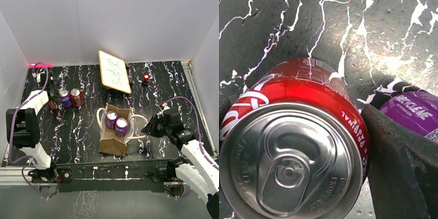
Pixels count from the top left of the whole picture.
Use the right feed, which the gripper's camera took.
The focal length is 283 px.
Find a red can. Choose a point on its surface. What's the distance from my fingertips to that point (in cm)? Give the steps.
Where the fingertips would meet: at (295, 110), depth ~ 14.9 cm
Red can: at (293, 148), depth ~ 10.0 cm
Forward = object depth - fingertip depth = 10.0 - 14.9 = -4.9 cm
Right of the fingertips ~ 0.0 cm
Down from the fingertips ~ 0.7 cm
Total distance = sqrt(forward**2 + right**2 + down**2) = sqrt((-4.9)**2 + 0.0**2 + 0.7**2) = 4.9 cm
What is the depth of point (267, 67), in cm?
21.3
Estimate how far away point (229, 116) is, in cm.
10.8
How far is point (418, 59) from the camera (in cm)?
20.8
